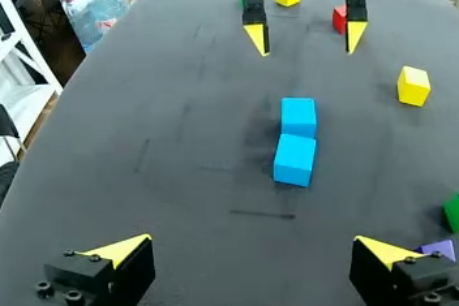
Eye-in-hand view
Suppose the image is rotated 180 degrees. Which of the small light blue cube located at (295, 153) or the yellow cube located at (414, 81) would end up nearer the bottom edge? the yellow cube
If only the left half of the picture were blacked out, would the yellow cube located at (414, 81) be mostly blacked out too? no
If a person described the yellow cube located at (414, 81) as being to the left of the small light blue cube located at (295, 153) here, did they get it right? no
